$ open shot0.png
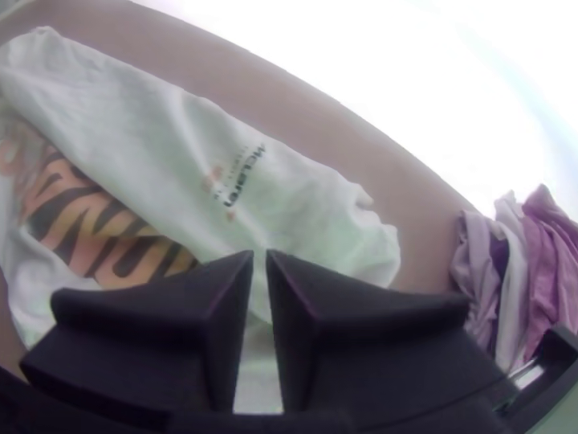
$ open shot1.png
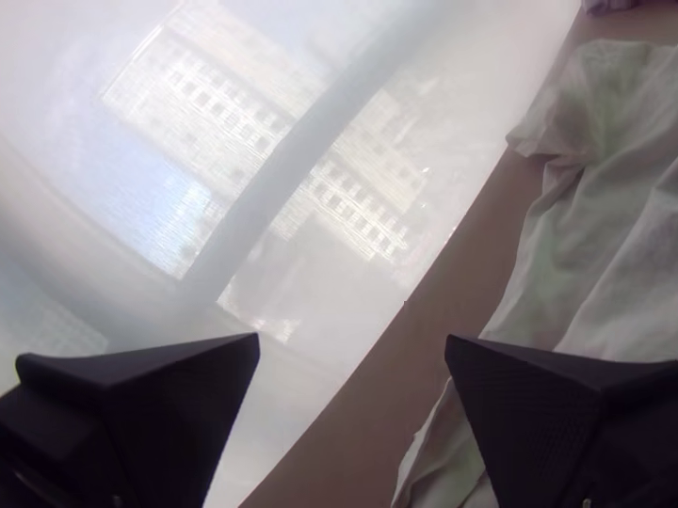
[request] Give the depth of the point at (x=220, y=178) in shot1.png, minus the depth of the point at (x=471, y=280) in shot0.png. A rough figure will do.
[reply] 9 cm
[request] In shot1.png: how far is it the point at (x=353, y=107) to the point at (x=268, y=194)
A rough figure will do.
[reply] 15 cm
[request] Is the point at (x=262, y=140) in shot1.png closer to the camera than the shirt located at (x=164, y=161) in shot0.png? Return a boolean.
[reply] False
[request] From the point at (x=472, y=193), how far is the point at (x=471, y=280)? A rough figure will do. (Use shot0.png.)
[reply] 17 cm
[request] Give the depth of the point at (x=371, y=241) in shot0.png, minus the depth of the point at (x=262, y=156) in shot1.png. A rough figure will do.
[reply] -15 cm
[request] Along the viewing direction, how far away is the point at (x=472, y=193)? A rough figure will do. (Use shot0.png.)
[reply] 37 cm
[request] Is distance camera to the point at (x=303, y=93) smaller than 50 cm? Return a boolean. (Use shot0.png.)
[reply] True
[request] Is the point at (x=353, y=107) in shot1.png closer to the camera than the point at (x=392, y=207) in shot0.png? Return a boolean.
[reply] False
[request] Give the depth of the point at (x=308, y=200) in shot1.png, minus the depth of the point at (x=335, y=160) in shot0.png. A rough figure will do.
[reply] 8 cm
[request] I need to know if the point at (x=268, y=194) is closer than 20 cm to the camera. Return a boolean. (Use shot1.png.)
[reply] False
